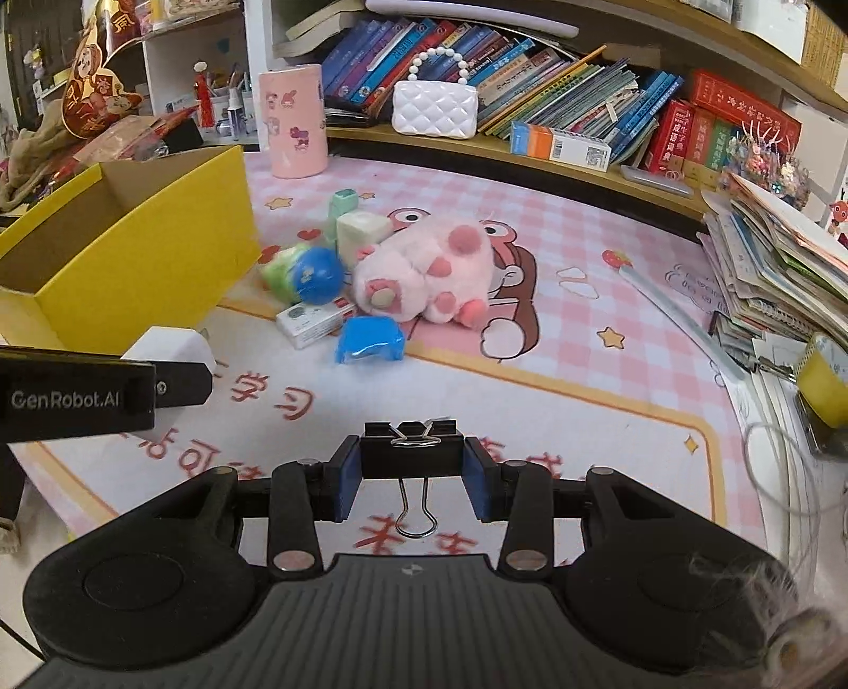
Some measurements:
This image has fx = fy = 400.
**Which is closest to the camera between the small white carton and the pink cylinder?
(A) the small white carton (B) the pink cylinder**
A

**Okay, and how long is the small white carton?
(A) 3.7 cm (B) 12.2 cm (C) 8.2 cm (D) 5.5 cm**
D

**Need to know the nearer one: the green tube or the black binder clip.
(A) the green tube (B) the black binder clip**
B

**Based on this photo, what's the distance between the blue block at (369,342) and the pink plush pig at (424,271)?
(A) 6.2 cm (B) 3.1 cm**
A

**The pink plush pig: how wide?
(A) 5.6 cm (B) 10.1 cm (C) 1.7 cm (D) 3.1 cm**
B

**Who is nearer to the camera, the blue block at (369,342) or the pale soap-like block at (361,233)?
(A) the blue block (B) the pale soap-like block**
A

